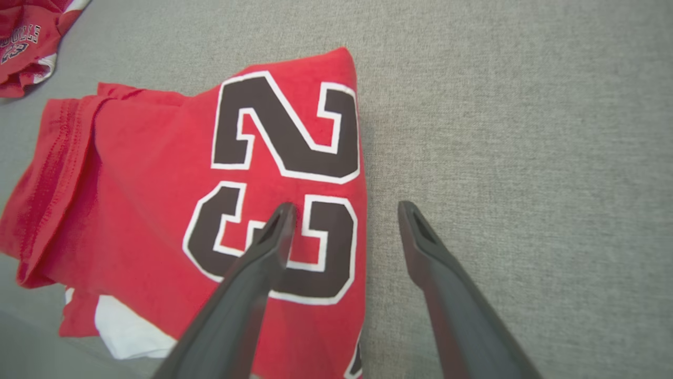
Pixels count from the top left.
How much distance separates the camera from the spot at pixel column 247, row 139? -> The spot at pixel column 247, row 139 sits about 0.117 metres away.
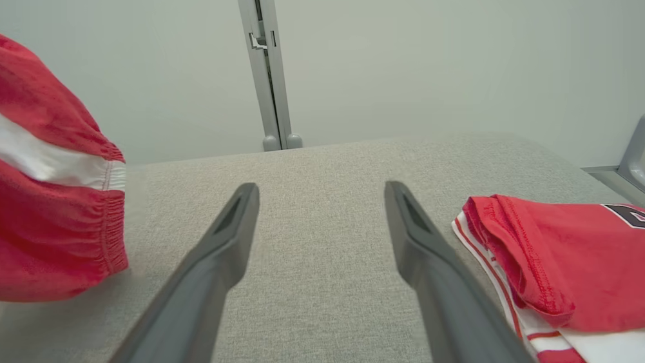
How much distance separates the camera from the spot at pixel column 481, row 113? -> The spot at pixel column 481, row 113 sits about 0.826 metres away.
